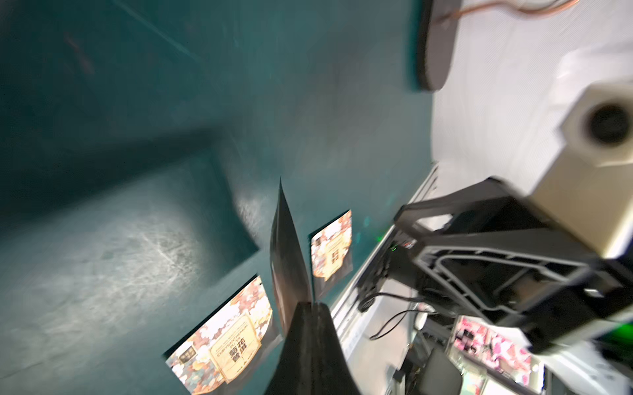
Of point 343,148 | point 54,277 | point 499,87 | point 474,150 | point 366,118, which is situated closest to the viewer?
point 54,277

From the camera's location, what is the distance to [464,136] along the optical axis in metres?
0.52

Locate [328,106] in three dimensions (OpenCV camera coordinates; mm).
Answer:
(16, -81, 226)

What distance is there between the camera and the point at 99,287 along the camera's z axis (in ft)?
0.38

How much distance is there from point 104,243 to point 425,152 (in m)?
0.54

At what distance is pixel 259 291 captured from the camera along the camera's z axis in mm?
201

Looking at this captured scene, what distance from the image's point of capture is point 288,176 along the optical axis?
0.667 ft

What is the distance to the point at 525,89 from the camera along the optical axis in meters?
0.42

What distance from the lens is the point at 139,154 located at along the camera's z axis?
4.71 inches

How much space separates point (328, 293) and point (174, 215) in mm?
221

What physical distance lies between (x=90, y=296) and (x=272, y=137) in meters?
0.14

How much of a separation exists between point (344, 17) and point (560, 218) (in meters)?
0.23

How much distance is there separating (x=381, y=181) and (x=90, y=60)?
0.33m

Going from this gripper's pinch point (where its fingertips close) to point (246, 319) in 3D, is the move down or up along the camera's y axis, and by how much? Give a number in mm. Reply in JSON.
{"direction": "down", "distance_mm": 55}

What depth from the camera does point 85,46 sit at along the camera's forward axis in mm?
98

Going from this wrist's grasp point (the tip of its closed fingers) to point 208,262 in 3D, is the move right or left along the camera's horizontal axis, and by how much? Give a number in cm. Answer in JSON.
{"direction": "left", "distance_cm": 7.6}

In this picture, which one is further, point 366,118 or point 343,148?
point 366,118

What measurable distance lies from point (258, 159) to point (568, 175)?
19.9 centimetres

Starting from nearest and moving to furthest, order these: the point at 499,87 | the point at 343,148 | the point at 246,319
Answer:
the point at 246,319, the point at 343,148, the point at 499,87

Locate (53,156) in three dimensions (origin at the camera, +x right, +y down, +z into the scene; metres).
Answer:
(-0.114, -0.014, 0.097)

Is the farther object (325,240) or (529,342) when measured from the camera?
(325,240)

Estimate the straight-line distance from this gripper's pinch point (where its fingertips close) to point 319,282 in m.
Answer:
0.18

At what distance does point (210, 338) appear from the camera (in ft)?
0.56

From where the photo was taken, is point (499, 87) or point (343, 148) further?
point (499, 87)

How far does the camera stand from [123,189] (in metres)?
0.12

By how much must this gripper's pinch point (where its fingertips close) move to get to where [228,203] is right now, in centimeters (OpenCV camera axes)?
(-6.2, -4.2, 6.9)

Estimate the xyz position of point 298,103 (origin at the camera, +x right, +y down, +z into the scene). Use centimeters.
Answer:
(-1.3, -7.2, 19.6)
